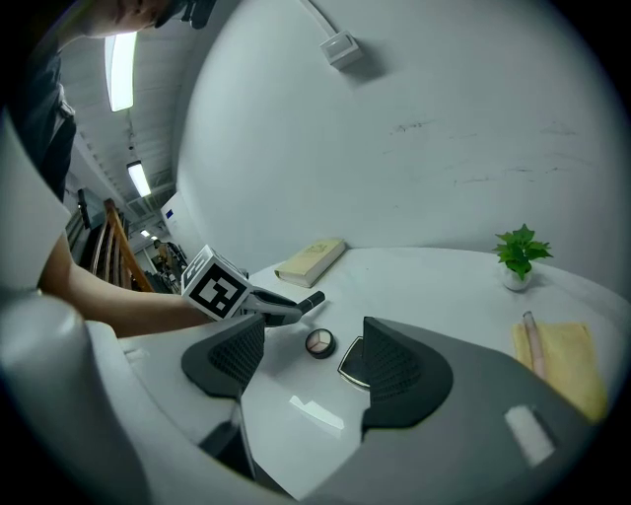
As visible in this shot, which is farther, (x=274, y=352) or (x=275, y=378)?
(x=274, y=352)

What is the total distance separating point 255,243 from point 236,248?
45.6cm

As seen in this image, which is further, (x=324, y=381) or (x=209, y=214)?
(x=209, y=214)

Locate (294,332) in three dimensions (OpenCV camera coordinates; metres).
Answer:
(-0.043, 0.175, 0.277)

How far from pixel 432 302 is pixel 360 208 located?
323mm

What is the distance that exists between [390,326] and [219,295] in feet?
0.601

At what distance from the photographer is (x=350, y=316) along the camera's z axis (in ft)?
0.885

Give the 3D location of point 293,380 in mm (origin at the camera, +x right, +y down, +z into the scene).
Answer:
(-34, 207, 184)

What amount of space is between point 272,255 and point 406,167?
2.707ft

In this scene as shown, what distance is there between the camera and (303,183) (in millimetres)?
525

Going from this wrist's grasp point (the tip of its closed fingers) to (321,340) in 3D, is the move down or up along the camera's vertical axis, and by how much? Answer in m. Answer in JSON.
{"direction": "down", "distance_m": 0.103}

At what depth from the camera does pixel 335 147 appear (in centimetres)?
39.2

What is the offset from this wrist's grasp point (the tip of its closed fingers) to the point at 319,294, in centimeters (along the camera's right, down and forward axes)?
(1.6, 5.0, 20.6)

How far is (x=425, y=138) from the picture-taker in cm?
25.4

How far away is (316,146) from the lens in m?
0.421

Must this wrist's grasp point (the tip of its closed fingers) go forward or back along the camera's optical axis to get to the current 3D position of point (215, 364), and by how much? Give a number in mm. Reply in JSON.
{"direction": "back", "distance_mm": 60}

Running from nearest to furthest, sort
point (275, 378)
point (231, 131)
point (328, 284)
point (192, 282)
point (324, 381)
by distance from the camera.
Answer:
point (192, 282) < point (324, 381) < point (275, 378) < point (328, 284) < point (231, 131)

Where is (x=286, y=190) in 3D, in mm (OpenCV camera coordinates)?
(-121, -233, 591)

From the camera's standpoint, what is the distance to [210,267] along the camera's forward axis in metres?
0.155

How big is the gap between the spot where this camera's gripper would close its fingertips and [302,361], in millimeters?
175

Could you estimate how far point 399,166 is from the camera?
0.322 m

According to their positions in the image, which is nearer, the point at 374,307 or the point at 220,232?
the point at 374,307

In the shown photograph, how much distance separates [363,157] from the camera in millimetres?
363

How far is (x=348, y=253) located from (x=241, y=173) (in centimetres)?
71.1

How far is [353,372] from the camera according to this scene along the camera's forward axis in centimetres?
15.8

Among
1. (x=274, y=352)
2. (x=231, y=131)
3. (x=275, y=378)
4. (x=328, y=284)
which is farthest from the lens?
(x=231, y=131)

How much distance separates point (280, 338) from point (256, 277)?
37.6 cm
